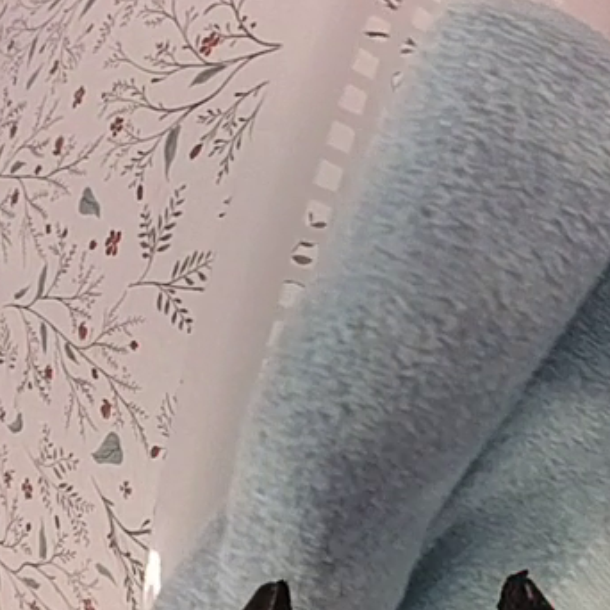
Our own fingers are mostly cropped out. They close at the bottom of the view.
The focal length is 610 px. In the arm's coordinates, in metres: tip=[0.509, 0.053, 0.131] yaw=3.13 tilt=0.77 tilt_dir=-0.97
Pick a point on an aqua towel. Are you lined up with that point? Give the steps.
Aqua towel: at (512, 166)
Going straight down, the gripper lands at: (440, 577)
Offset right in the image ≈ 0.020 m
Offset up in the image ≈ 0.076 m
Image right, in the arm's axes = (cos(yaw), sin(yaw)) = (cos(3.13), sin(3.13)) = (-1.000, 0.012)
Image up, in the arm's axes = (-sin(yaw), cos(yaw)) = (-0.012, -1.000)
Move = offset right × image right + offset up × image up = 0.020 × (-1.000, 0.012) + 0.076 × (-0.012, -1.000) = (-0.021, -0.076) m
Goal = tip + move = (0.509, 0.053) + (-0.021, -0.076) = (0.488, -0.023) m
Length of the move = √((-0.021)² + (-0.076)²) = 0.079 m
Lined up (within 0.02 m)? 0.079 ≥ 0.02, so no
